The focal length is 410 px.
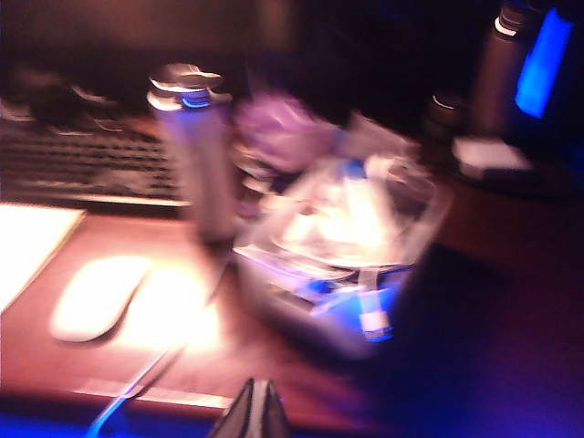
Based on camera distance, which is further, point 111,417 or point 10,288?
point 10,288

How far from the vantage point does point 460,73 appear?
0.99 metres

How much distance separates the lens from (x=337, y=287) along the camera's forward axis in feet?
1.16

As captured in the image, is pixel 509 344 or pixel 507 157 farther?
pixel 507 157

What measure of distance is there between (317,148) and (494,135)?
0.33 m

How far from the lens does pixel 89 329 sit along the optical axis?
0.42m

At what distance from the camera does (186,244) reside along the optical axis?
529 mm

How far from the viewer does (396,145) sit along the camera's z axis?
18.87 inches

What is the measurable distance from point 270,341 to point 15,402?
0.780 ft

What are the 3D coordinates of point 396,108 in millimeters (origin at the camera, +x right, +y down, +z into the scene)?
(196, -227, 841)

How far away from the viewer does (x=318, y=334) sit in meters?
0.39

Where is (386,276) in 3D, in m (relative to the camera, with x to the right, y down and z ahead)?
(0.077, 0.050, 0.366)

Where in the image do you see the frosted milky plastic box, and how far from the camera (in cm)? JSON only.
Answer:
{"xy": [274, 286], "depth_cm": 39.0}

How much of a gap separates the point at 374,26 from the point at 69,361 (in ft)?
3.08

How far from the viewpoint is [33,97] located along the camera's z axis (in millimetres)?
707

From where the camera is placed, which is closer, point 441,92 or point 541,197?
point 541,197

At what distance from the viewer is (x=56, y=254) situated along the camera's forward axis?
1.679ft

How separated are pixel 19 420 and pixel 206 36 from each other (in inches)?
25.18
